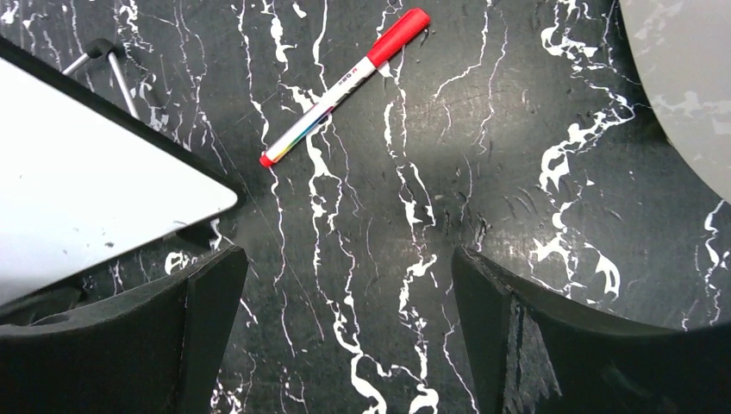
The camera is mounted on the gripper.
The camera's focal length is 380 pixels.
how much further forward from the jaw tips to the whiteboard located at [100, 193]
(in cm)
5.6 centimeters
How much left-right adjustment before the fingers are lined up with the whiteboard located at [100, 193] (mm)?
136 millimeters left
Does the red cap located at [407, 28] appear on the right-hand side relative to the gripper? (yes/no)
Yes
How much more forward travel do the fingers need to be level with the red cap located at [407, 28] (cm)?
14.2 centimeters
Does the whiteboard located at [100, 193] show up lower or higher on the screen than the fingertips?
Higher
